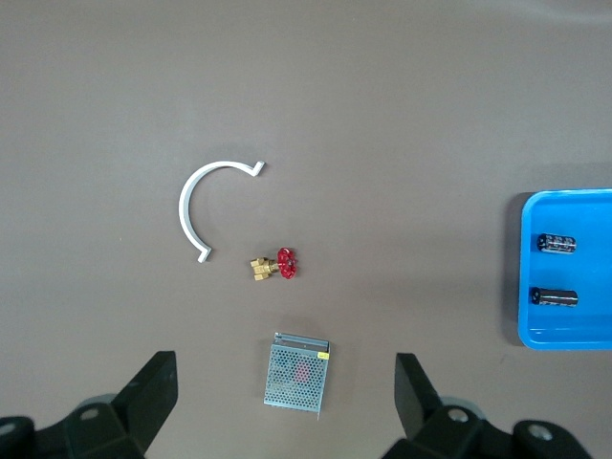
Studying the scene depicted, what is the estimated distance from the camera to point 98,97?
627 millimetres

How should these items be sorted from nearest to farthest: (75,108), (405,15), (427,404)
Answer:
(427,404), (405,15), (75,108)

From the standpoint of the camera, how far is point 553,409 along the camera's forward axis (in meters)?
0.65

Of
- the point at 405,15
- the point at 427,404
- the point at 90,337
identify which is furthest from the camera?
the point at 90,337

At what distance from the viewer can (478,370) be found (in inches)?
25.59

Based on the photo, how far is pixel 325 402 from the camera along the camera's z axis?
669 millimetres

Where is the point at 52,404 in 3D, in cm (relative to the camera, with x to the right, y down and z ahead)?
(-48.6, 32.5, 69.5)

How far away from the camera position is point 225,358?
67.0 centimetres

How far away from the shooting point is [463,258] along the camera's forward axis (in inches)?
24.80

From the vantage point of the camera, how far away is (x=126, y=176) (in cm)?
64.1

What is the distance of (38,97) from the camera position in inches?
24.87

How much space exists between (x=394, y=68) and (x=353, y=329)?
1.459ft

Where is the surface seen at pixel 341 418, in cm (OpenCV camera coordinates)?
(6.0, 33.7, 67.1)

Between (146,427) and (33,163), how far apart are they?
0.70 m

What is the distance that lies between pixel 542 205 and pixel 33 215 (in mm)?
880

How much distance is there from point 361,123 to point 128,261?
0.47 meters

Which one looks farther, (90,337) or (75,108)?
(90,337)

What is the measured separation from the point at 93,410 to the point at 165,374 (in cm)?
3.6

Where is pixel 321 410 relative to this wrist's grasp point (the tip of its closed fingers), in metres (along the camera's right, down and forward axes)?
(0.033, 0.260, 0.507)

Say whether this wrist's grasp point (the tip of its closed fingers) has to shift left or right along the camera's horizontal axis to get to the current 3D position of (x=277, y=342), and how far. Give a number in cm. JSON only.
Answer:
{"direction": "left", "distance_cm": 4.3}

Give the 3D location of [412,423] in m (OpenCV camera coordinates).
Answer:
(0.035, 0.065, 0.125)

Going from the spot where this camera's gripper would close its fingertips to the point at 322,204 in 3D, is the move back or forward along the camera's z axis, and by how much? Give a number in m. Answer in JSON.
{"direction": "forward", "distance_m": 0.466}

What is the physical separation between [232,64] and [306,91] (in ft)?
0.43

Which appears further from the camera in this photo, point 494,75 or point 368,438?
point 368,438

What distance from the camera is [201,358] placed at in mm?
672

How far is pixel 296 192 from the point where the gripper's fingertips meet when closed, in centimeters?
48.4
